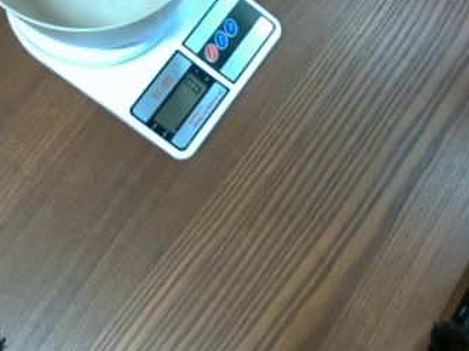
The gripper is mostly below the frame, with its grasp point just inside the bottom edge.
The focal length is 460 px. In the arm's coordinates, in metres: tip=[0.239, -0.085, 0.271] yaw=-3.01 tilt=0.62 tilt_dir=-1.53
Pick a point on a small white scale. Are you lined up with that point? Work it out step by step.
Small white scale: at (170, 90)
Spot straight below the gripper: (202, 279)
Gap right in the picture ≈ -0.029 m
Gap up in the picture ≈ 0.152 m
Picture right, in the arm's axes = (cos(yaw), sin(yaw)) = (cos(-3.01), sin(-3.01)) = (-0.991, -0.131)
Picture up, in the arm's axes = (-sin(yaw), cos(yaw)) = (0.131, -0.991)
Move = gap right × picture right + gap up × picture up = -0.029 × (-0.991, -0.131) + 0.152 × (0.131, -0.991) = (0.049, -0.147) m
Goal = tip + move = (0.239, -0.085) + (0.049, -0.147) = (0.288, -0.232) m
Length of the move = √(0.049² + (-0.147)²) = 0.155 m
Lined up (within 0.02 m)? 0.155 ≥ 0.02, so no
